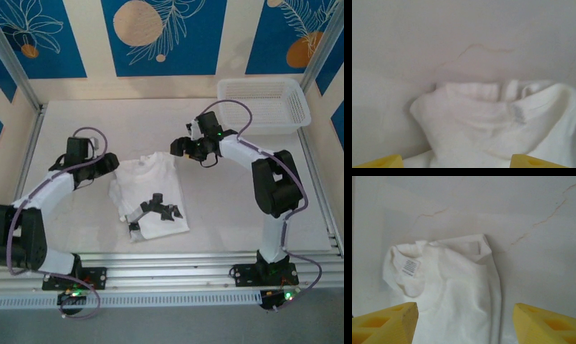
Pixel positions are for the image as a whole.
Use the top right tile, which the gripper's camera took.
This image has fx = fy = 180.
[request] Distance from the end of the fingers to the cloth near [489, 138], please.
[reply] Around 0.102 meters to the cloth near [489, 138].
